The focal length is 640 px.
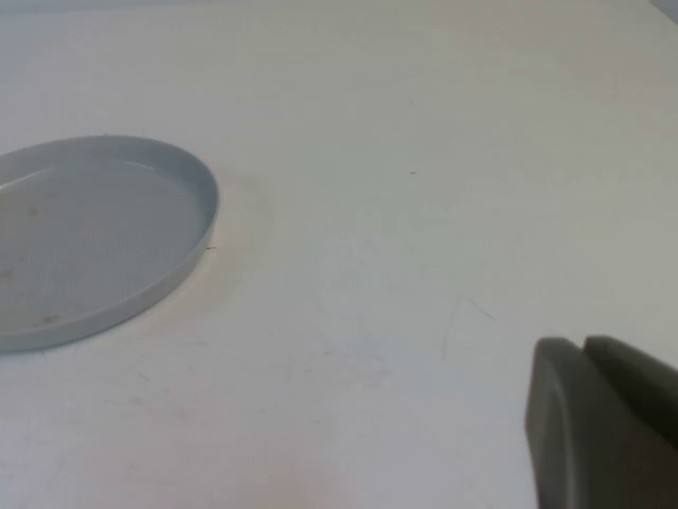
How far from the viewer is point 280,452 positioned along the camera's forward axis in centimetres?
27.4

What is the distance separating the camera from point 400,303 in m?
0.339

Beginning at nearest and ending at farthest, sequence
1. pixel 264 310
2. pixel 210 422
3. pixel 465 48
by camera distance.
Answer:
pixel 210 422 → pixel 264 310 → pixel 465 48

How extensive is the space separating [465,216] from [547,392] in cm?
29.2

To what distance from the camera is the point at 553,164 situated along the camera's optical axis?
0.435m

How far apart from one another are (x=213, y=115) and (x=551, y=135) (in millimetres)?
254

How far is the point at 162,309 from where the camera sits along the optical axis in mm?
342

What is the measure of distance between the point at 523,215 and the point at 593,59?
0.245 metres

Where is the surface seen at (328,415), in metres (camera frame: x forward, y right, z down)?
(0.287, -0.004, 0.066)

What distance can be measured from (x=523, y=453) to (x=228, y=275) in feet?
0.595

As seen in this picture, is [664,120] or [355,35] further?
[355,35]

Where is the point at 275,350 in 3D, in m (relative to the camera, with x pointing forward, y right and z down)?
(0.317, -0.030, 0.041)

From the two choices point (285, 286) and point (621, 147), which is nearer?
point (285, 286)

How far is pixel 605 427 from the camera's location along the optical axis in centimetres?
8.4

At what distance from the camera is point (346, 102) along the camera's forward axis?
0.513 metres

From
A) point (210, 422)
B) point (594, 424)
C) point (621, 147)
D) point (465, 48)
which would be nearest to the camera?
point (594, 424)

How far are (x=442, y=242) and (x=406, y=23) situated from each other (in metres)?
0.341

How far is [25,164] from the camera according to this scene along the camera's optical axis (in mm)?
433

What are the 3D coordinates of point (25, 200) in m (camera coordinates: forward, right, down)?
(0.417, -0.200, -0.043)

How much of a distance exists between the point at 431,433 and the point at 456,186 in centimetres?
19.3

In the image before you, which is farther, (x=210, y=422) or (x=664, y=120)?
(x=664, y=120)

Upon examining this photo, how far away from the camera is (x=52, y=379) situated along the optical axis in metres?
0.308

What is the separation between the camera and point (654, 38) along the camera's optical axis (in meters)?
0.589
